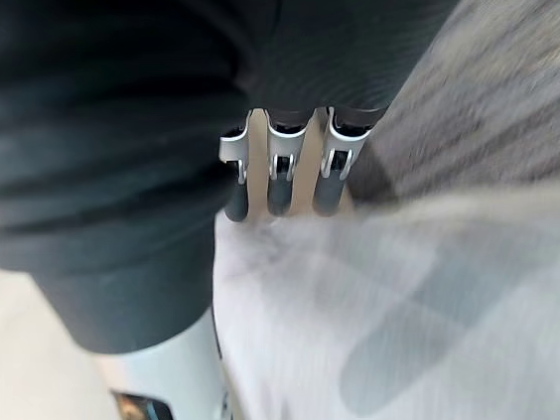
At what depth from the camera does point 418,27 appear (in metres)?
0.071

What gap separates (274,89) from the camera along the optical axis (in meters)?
0.081

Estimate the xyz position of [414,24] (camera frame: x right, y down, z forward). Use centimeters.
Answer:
(2.9, -4.1, 7.0)

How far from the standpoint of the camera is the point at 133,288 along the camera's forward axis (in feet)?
0.194

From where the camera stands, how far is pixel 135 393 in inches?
2.70

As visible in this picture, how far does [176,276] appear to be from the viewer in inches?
2.48

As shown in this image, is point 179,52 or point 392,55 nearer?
point 179,52

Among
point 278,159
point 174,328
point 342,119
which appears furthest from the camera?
point 278,159

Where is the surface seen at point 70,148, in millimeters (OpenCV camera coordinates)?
(-31, -9, 44)

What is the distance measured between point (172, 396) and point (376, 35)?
9.8 cm

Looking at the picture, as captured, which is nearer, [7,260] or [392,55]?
[7,260]

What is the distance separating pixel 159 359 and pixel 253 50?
72 mm

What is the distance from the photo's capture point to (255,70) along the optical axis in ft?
0.225

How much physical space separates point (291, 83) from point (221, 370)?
83mm

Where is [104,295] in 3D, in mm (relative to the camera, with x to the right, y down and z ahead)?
(-35, 17, 58)

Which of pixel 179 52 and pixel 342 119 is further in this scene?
pixel 342 119

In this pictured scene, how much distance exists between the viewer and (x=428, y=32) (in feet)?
0.246

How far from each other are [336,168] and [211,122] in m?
0.096

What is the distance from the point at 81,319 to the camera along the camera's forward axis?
0.199 ft

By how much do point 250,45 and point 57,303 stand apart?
6.6cm

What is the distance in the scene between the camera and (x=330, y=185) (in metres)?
0.153

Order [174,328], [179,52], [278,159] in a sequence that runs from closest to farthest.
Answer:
[179,52] → [174,328] → [278,159]
